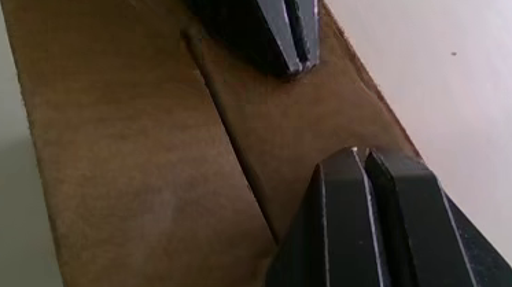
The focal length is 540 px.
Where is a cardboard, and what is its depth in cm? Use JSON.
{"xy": [164, 238], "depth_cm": 8.9}
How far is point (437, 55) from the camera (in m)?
0.207
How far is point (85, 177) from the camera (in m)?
0.092
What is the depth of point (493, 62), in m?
0.214
